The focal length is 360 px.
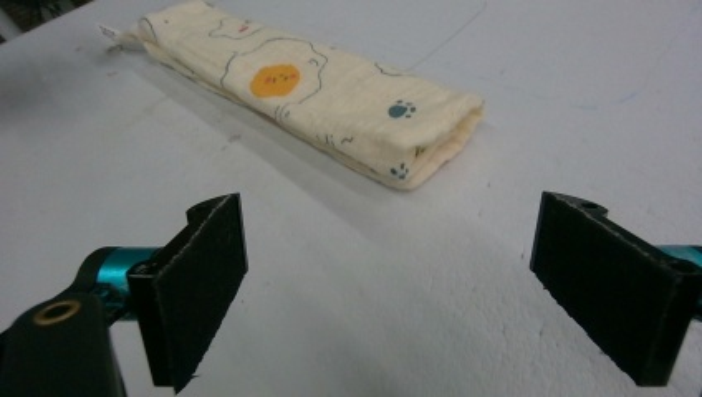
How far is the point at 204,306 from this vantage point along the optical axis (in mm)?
78

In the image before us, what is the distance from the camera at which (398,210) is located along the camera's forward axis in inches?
7.15

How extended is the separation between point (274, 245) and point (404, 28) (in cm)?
21.2

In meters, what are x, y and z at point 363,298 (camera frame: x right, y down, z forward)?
(0.006, 0.044, 0.156)

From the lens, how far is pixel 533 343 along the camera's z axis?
0.438 feet

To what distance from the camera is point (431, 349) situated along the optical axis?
0.453 feet

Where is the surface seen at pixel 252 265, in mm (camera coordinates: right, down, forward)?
(-48, 33, 176)

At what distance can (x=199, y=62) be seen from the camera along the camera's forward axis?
0.259m

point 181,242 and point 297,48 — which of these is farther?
point 297,48

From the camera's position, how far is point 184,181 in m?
0.223

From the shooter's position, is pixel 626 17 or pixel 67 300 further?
pixel 626 17

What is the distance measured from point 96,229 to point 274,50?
15.9 centimetres

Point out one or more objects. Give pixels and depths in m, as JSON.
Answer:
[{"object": "cloth", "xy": [310, 91], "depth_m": 0.213}]

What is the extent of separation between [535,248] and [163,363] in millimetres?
93

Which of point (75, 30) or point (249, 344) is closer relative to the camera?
point (249, 344)

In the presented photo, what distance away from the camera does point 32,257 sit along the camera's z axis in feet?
0.679

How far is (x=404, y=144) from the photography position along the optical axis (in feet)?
0.531

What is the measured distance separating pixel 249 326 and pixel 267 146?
0.116 metres
